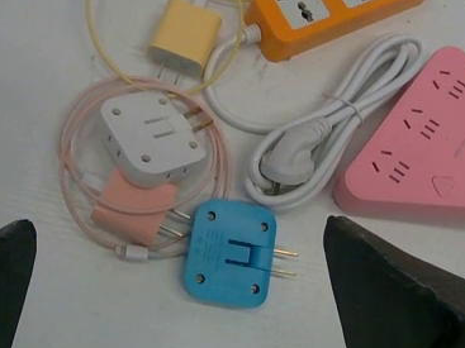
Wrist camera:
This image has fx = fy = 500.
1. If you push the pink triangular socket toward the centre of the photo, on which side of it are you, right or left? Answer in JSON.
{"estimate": "right"}
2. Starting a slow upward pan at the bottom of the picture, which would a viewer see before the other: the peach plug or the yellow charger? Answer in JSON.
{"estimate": "the peach plug"}
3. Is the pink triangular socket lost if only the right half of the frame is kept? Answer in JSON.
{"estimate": "no"}
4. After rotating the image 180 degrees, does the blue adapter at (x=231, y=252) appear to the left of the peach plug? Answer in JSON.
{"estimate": "yes"}
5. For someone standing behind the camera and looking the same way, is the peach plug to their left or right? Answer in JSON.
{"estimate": "left"}
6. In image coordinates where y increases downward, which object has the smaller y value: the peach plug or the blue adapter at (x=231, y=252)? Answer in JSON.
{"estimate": "the peach plug"}
